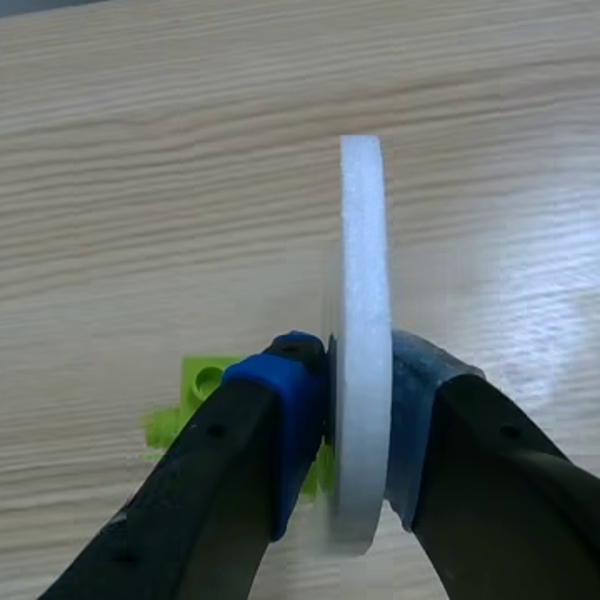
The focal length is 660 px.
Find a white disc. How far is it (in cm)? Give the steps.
Location: (364, 239)
Endpoints: (357, 554), (367, 136)
Apparent size = √((367 − 357)² + (554 − 136)²) = 418 px
Physical size ≈ 8.2 cm
Distance = focal length × physical size ÷ apparent size = 660 × 8.2 ÷ 418 = 12.9 cm
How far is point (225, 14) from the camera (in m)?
0.28
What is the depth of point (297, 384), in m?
0.13
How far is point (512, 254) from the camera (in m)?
0.22
